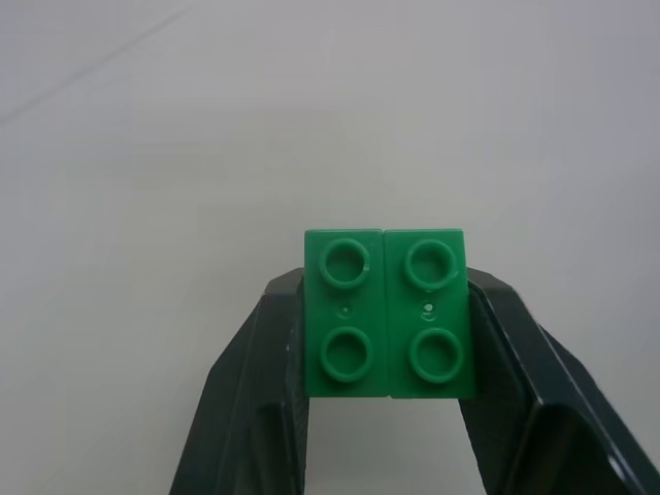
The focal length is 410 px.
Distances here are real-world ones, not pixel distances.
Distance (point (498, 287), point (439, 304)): 0.5 inches
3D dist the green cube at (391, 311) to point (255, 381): 1.2 inches
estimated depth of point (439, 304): 3.1 inches
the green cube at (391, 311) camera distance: 3.1 inches
